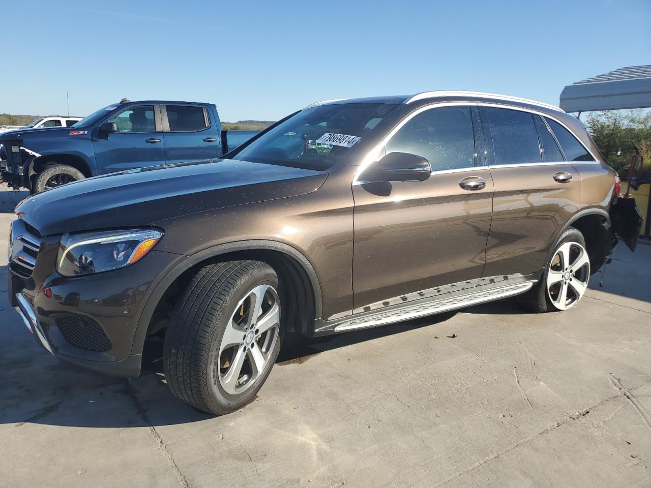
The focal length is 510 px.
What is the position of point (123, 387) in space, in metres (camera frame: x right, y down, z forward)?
(-1.16, 0.83, 2.97)

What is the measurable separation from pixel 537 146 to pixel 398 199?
168cm

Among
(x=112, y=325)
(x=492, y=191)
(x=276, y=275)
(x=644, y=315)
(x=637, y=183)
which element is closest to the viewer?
(x=112, y=325)

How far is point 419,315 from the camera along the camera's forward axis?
3316 mm

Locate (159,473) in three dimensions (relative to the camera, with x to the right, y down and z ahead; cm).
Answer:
(-73, 101, 227)

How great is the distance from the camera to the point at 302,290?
114 inches

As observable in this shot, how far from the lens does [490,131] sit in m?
3.78

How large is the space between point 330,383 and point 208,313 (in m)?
1.04

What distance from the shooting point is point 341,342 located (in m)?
3.76

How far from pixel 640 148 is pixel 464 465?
10730 millimetres

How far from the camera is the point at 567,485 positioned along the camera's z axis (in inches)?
90.7

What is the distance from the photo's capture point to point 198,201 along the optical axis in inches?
100.0

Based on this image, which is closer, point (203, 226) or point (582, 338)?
point (203, 226)

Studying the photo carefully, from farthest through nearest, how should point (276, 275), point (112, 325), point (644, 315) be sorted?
point (644, 315)
point (276, 275)
point (112, 325)

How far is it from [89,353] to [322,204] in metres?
1.38

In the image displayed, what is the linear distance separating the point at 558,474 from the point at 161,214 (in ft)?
7.23

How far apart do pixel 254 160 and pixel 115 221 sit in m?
1.33

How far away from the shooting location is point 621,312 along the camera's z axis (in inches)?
185

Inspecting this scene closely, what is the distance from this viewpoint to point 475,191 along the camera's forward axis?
11.6 feet

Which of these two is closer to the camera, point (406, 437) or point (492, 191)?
point (406, 437)

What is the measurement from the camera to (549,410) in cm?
293

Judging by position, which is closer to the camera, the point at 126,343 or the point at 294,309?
the point at 126,343

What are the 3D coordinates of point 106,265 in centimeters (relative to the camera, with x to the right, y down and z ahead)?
(-99, 10, 232)
